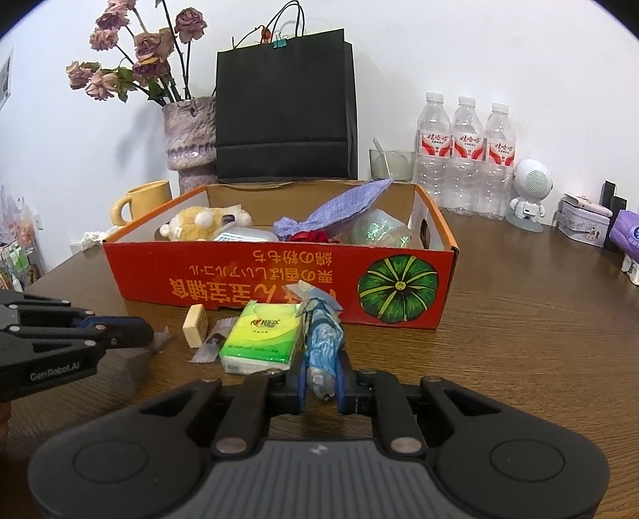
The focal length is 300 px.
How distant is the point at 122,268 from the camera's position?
0.255 m

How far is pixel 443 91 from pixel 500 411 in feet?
1.901

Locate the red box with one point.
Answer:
(280, 279)

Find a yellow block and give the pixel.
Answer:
(195, 325)

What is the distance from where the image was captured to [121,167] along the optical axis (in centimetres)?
70.9

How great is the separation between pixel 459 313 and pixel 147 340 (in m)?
0.262

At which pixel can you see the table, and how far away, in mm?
(519, 339), 210 mm

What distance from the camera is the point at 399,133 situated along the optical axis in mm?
508

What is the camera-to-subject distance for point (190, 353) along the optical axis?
0.213m

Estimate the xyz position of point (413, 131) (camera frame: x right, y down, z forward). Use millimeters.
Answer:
(181, -303, 498)

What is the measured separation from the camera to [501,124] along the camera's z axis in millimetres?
401

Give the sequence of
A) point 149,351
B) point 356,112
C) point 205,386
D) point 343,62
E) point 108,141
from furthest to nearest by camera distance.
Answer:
point 108,141 → point 356,112 → point 343,62 → point 149,351 → point 205,386

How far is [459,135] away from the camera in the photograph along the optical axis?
43.0 centimetres

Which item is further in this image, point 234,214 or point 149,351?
point 234,214

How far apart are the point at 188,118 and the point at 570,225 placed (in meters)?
0.777

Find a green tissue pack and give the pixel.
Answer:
[261, 337]

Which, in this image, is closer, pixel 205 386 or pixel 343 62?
pixel 205 386

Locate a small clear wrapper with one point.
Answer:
(159, 339)

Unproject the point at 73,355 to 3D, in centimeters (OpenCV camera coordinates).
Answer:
(-13.1, 3.6, 11.4)

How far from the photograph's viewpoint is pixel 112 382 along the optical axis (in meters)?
0.181

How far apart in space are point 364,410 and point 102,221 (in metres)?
1.129

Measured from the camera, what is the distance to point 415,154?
488 mm
